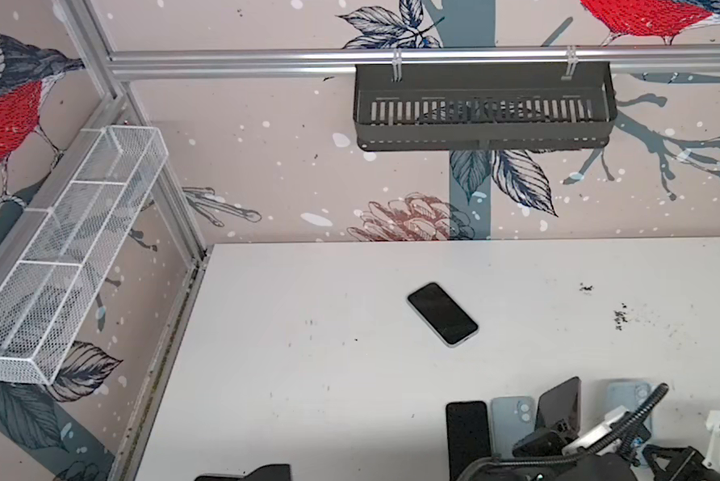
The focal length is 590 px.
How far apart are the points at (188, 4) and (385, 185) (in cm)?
45.7
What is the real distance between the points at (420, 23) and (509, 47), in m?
0.15
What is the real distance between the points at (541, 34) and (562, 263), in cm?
46.1
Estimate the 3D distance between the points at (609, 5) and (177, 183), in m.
0.86
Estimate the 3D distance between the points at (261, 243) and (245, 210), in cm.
8.1
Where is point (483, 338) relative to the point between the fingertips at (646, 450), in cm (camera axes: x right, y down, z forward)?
-22.9, -15.2, 21.6
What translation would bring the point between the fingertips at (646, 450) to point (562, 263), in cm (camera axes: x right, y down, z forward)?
-5.3, -29.9, 36.4
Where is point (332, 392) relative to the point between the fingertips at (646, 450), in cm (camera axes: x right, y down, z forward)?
-49.6, -6.2, 14.9
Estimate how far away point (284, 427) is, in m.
0.98
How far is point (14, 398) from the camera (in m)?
0.78
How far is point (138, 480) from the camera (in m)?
0.92
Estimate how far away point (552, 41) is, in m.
0.98
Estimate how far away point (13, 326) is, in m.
0.71
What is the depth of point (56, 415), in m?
0.86
